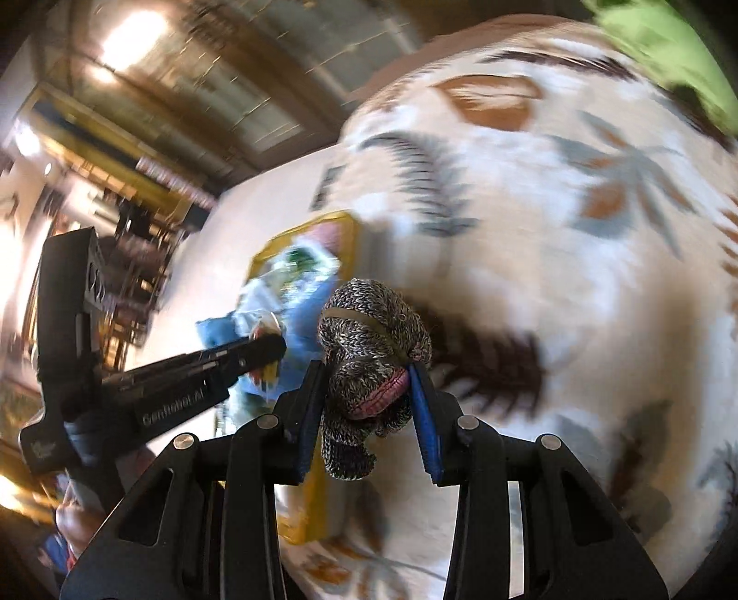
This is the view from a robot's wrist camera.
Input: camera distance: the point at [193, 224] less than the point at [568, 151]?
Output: No.
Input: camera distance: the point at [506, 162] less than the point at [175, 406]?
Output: No.
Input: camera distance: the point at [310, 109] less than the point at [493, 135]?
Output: No.
